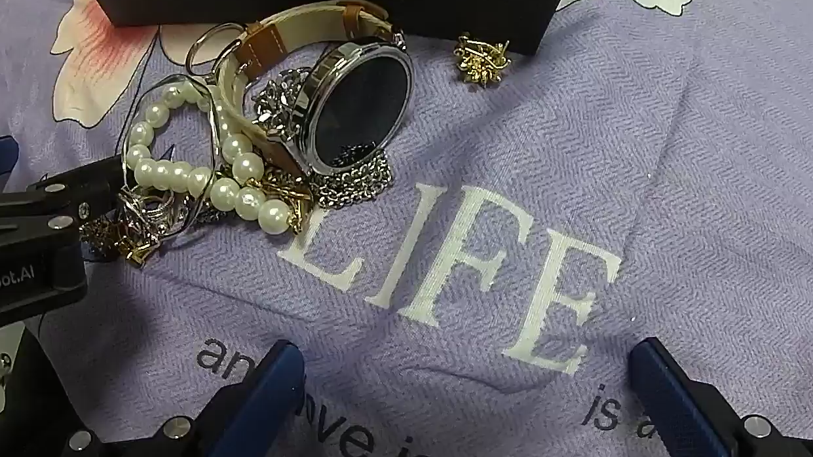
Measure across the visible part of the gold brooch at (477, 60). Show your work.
True span ≈ 1.8 cm
Edges: (454, 56), (506, 67)
Apparent span = √((506 − 454)² + (67 − 56)²) = 53 px
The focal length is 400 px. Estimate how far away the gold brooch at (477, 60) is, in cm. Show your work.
Depth = focal length × true span / apparent span = 400 × 1.8 / 53 = 13.6 cm
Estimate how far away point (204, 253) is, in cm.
10.6
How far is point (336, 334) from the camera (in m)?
0.105
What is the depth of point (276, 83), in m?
0.122
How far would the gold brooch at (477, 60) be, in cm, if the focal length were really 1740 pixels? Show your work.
Depth = focal length × true span / apparent span = 1740 × 1.8 / 53 = 59.1 cm
